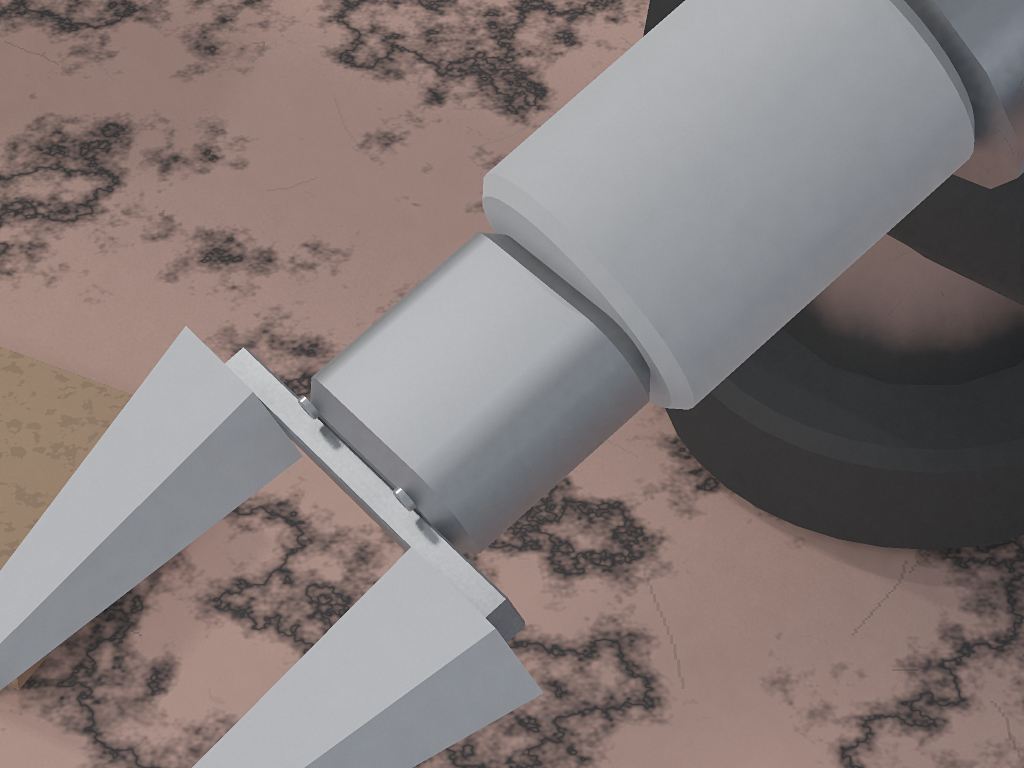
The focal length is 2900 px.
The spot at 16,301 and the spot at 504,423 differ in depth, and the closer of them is the spot at 504,423.
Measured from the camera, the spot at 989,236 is 66.2 centimeters away.
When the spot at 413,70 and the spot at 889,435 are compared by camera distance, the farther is the spot at 413,70.
